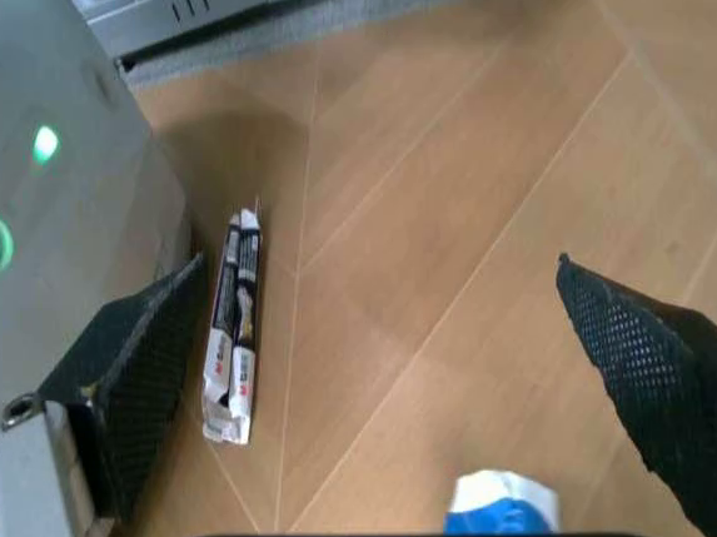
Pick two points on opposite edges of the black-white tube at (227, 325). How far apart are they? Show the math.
Actual size ≈ 4.2 cm
Endpoints: (210, 324), (256, 327)
Size in the image = √((256 − 210)² + (327 − 324)²) = 46 px
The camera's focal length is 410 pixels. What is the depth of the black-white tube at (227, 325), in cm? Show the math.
Depth = focal length × actual size / size in the image = 410 × 4.2 / 46 = 37.4 cm
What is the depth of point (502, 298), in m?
0.348
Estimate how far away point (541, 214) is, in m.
0.380
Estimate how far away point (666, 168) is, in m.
0.368
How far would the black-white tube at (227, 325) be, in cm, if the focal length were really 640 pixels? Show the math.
Depth = focal length × actual size / size in the image = 640 × 4.2 / 46 = 58.4 cm
